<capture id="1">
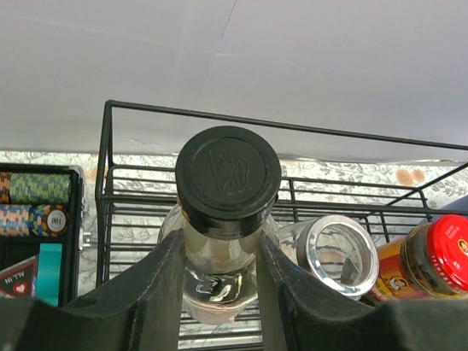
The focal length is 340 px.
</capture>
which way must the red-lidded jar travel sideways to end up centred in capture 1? left
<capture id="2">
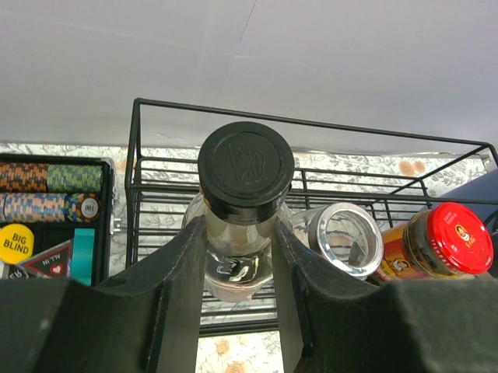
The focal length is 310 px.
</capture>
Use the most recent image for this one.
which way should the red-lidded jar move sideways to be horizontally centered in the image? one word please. left
